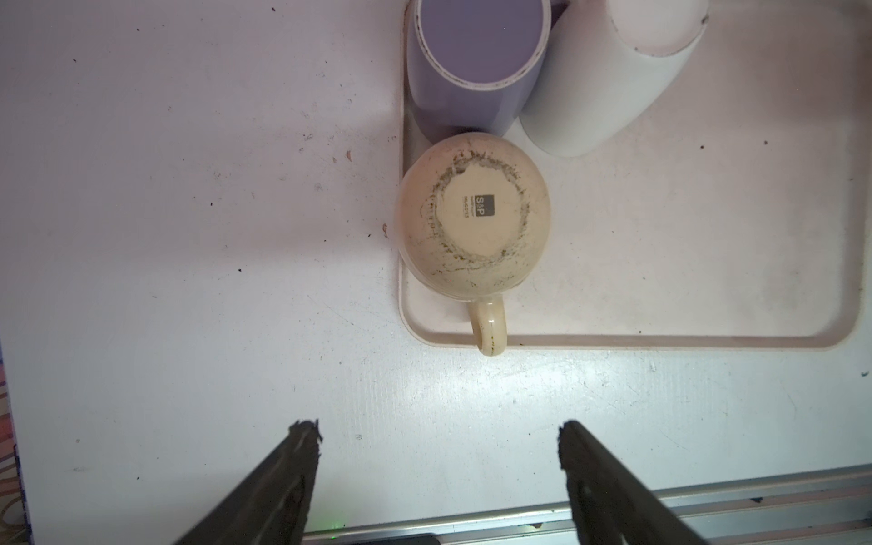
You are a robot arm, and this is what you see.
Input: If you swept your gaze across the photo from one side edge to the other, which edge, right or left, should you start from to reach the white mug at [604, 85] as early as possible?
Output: right
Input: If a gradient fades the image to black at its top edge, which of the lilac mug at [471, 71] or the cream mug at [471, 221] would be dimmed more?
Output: the lilac mug
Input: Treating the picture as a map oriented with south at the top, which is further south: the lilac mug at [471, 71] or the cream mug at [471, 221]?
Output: the lilac mug
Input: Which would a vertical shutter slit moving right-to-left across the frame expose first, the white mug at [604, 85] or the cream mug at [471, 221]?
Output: the white mug
